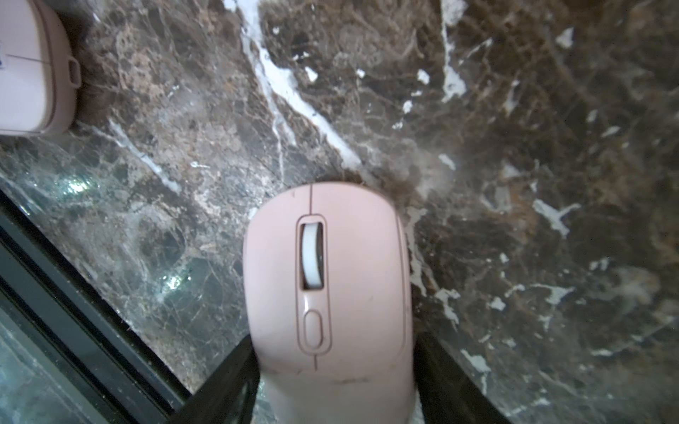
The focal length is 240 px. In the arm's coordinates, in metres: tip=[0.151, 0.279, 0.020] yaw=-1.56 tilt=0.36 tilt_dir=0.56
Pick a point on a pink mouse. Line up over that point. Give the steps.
Pink mouse: pixel (326, 286)
Spot straight below the gripper: (344, 325)
Error right in the picture ≈ -0.001 m
Error up in the picture ≈ 0.032 m
Picture right, in the arm's axes = (cos(yaw), sin(yaw)) = (cos(-1.56), sin(-1.56)) = (0.011, -1.000)
Picture up, in the arm's axes = (-sin(yaw), cos(yaw)) = (1.000, 0.011)
Move = error right × picture right + error up × picture up = -0.001 × (0.011, -1.000) + 0.032 × (1.000, 0.011) = (0.032, 0.001) m
Target = tip + move = (0.151, 0.279) + (0.032, 0.001) = (0.183, 0.280) m
Distance to move = √(0.032² + 0.001²) = 0.032 m
Already lined up (within 0.02 m)? 0.032 ≥ 0.02, so no
